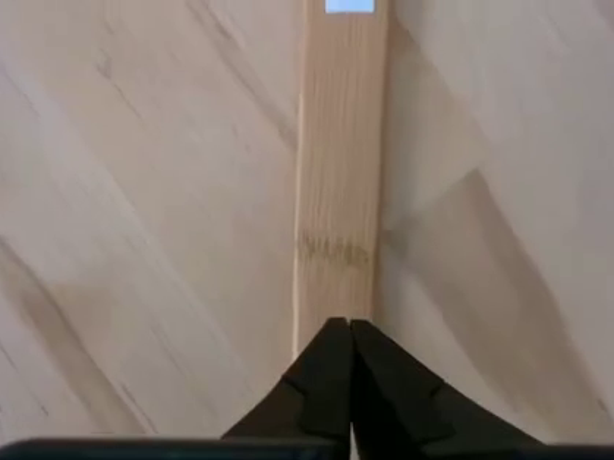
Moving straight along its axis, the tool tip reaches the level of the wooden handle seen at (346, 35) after 0.039 metres.
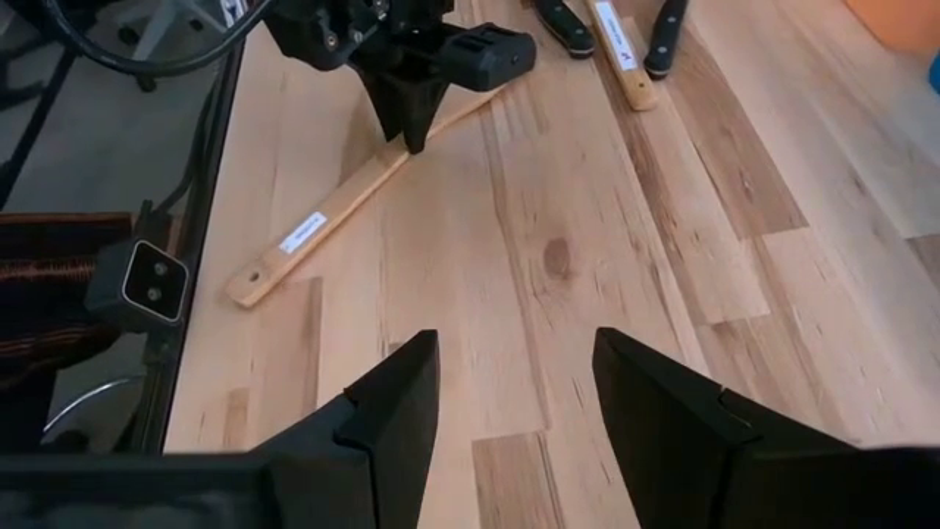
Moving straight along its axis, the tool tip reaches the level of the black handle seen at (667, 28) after 0.317 metres.
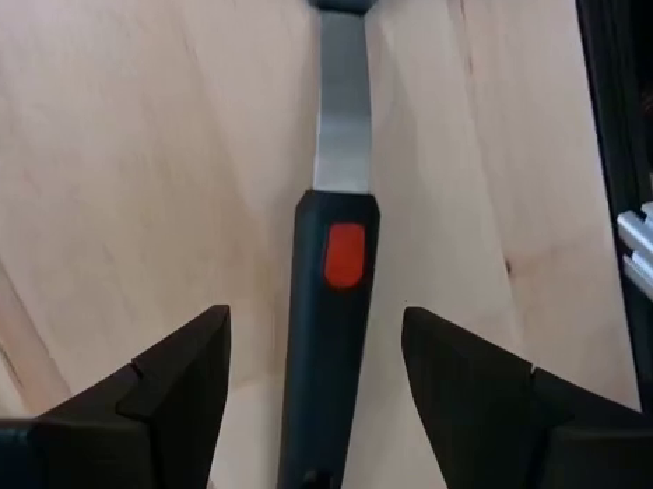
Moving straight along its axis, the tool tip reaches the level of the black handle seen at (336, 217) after 0.033 metres.
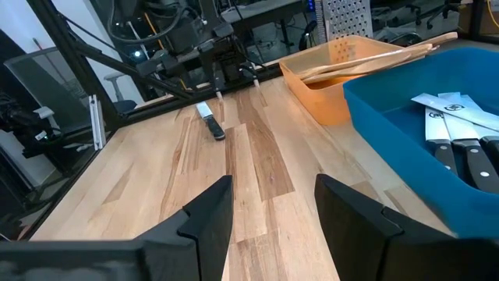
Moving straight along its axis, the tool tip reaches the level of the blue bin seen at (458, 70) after 0.284 metres.
